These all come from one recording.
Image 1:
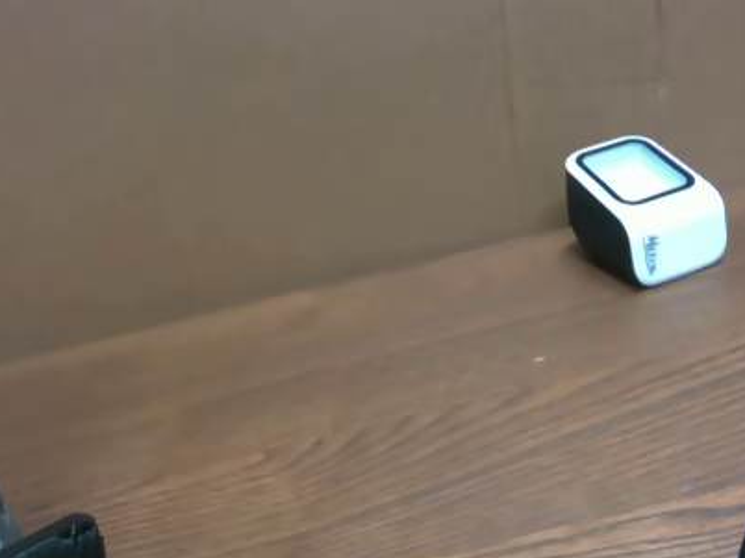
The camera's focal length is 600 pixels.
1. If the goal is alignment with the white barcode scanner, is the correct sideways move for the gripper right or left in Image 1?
right
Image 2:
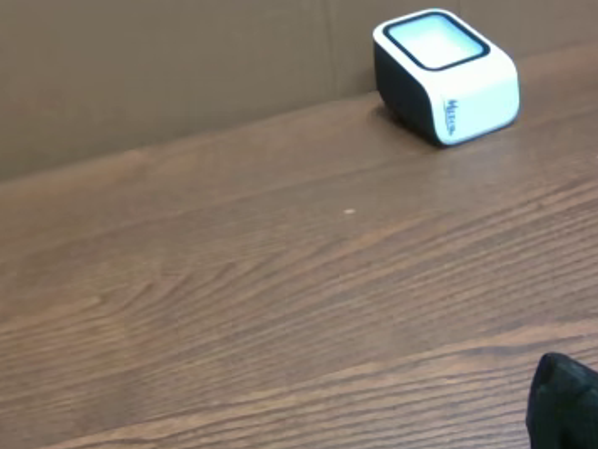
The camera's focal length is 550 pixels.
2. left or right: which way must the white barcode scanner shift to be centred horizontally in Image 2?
left
